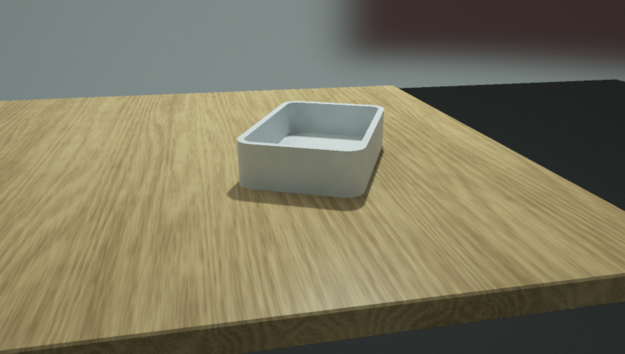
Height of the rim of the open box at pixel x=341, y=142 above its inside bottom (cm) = 4.8
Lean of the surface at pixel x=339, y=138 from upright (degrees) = 89
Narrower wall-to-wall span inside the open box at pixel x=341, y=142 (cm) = 14.0
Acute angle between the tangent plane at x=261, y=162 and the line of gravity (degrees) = 0
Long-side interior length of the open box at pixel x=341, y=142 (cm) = 21.7
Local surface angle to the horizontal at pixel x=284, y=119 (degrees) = 90
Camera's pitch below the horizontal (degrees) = 21
